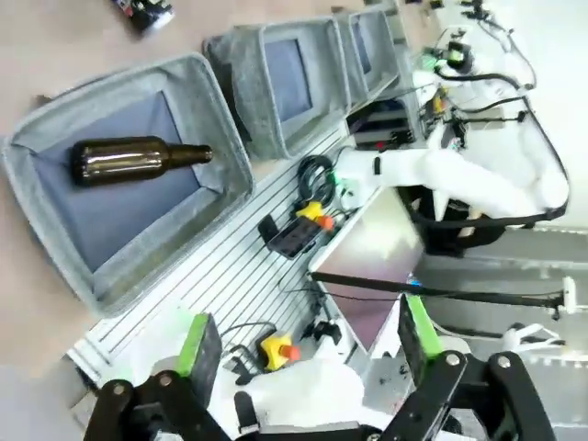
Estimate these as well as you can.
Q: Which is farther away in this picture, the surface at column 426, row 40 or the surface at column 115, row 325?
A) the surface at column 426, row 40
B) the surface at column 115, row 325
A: A) the surface at column 426, row 40
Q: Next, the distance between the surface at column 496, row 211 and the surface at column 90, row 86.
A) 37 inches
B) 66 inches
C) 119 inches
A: A) 37 inches
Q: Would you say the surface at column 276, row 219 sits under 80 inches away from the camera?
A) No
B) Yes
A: B) Yes
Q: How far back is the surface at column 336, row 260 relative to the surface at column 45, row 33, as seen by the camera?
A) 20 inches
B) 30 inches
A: B) 30 inches
